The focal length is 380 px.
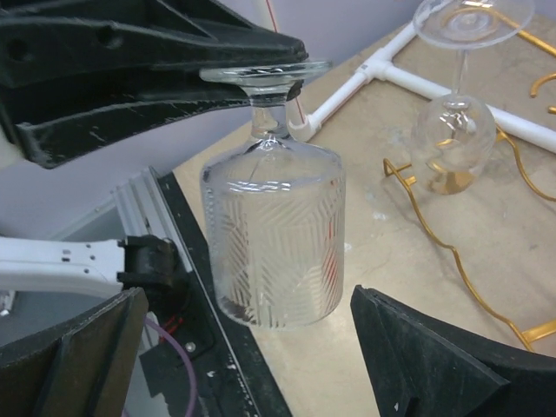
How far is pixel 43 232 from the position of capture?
2.353 ft

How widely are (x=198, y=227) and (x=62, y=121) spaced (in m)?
0.504

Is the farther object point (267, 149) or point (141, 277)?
point (141, 277)

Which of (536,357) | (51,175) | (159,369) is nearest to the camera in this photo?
(536,357)

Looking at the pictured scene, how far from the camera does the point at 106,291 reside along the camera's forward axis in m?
0.448

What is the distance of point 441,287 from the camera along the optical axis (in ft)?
1.625

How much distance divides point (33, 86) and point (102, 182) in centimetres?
61.6

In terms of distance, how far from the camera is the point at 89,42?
0.144 meters

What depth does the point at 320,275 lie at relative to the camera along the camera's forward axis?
0.173m

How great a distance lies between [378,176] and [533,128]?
21.7 cm

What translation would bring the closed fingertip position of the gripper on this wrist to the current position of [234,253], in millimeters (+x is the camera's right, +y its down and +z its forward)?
(-9, -8, 22)

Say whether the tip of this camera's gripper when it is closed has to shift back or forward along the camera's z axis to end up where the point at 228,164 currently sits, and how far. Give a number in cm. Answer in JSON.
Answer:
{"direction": "forward", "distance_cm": 2.1}

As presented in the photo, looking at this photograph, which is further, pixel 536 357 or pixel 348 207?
pixel 348 207

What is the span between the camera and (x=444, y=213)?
54.6 cm

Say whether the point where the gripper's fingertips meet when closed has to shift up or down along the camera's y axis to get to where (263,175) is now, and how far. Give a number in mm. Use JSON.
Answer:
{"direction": "up", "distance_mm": 42}

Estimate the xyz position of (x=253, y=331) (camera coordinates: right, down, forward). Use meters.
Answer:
(-0.036, 0.175, 0.532)

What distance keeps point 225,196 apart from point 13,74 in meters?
0.092

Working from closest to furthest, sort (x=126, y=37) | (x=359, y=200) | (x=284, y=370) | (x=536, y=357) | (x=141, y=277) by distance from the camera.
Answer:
(x=536, y=357) → (x=126, y=37) → (x=141, y=277) → (x=284, y=370) → (x=359, y=200)

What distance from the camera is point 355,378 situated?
0.467 metres

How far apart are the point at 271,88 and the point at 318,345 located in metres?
0.409

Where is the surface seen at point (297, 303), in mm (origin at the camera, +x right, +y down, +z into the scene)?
(9, 43, 172)

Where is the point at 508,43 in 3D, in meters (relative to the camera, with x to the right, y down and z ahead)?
(0.395, -0.284, 0.671)

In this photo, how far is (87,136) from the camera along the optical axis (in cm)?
16.5

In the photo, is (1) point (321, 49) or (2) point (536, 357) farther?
(1) point (321, 49)

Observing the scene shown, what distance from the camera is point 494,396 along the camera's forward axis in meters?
0.064

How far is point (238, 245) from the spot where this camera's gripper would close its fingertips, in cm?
2.3

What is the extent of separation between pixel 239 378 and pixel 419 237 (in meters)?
0.314
